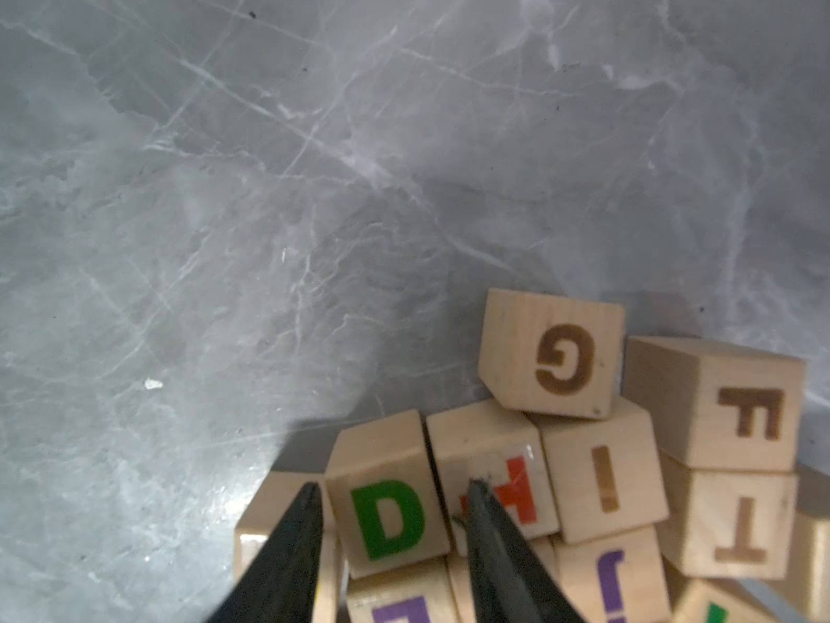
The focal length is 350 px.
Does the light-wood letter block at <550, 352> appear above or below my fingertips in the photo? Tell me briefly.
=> The light-wood letter block at <550, 352> appears above the fingertips in the photo.
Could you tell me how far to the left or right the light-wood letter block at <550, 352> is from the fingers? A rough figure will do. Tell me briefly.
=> Measured left/right from the fingertips, the light-wood letter block at <550, 352> sits 2 inches right.
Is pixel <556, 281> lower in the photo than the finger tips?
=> No.
